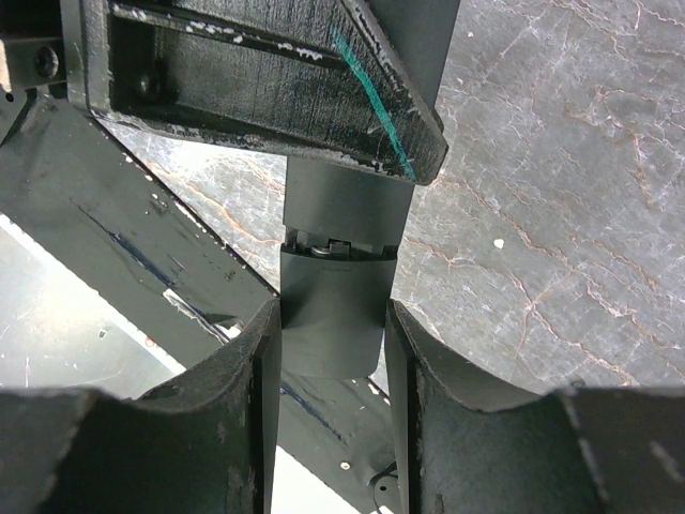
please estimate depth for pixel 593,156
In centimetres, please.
approximately 26.6 centimetres
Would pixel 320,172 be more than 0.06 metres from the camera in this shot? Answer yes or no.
yes
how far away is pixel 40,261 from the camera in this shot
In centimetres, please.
approximately 34.4 centimetres
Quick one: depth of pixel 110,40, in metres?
approximately 0.084 metres
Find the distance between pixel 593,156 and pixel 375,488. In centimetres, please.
approximately 33.1 centimetres
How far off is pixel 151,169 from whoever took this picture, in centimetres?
approximately 30.7 centimetres
